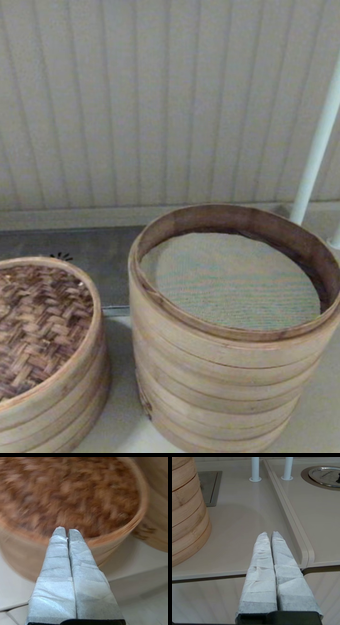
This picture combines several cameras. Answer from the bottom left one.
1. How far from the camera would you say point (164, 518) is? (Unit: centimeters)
39.9
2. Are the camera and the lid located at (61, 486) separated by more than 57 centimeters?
no
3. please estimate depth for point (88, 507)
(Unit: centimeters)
25.2
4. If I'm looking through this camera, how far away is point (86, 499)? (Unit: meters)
0.257
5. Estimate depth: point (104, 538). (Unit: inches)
9.3
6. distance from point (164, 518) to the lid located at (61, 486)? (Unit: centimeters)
24.6
